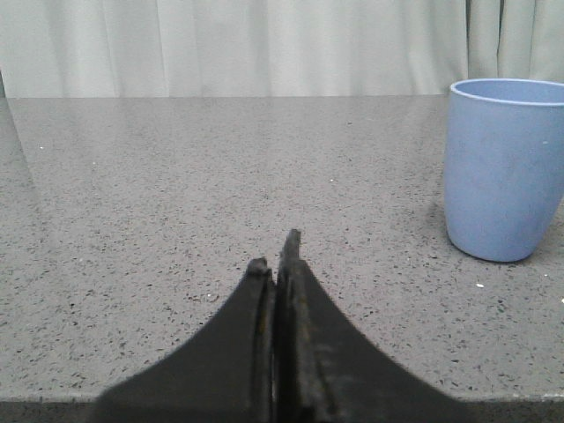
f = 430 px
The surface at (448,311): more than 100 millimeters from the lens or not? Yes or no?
yes

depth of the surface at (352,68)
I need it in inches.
roughly 29.5 inches

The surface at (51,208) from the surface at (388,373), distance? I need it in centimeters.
roughly 36.2 centimeters

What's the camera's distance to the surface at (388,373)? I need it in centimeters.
roughly 6.8 centimeters

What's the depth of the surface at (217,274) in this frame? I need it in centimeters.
roughly 27.2 centimeters

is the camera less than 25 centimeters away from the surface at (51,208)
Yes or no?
no

